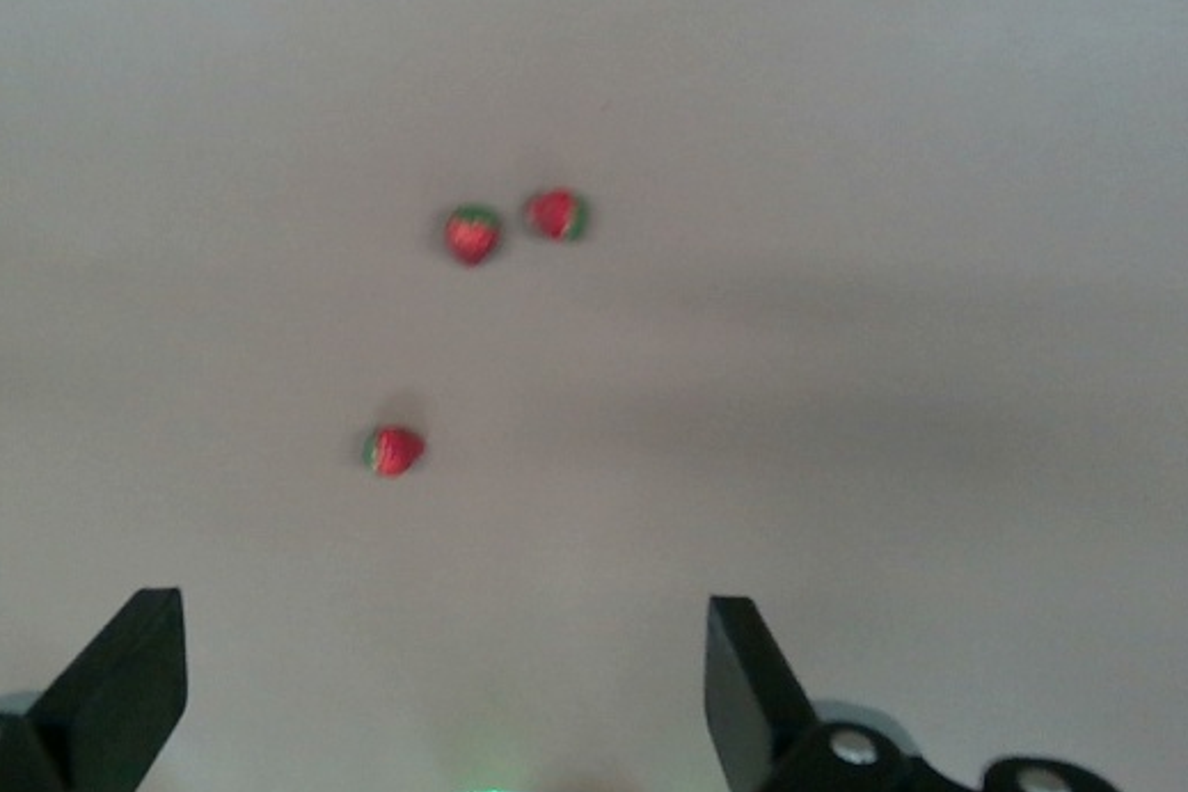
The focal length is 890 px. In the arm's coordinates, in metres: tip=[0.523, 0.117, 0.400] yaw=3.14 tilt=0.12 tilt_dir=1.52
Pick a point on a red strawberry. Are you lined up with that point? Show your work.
Red strawberry: at (472, 230)
Where the gripper would land: (489, 243)
Offset right in the picture: about -0.010 m
Offset up in the picture: about 0.009 m
Picture right, in the arm's axes = (cos(yaw), sin(yaw)) = (cos(3.14), sin(3.14)) = (-1.000, 0.002)
Picture up, in the arm's axes = (-sin(yaw), cos(yaw)) = (-0.002, -1.000)
Move = offset right * picture right + offset up * picture up = -0.010 * (-1.000, 0.002) + 0.009 * (-0.002, -1.000) = (0.010, -0.009) m
Goal = tip + move = (0.523, 0.117) + (0.010, -0.009) = (0.533, 0.108) m
Length of the move = sqrt(0.010^2 + (-0.009)^2) = 0.013 m
Lined up (within 0.02 m)? 0.013 < 0.02, so yes
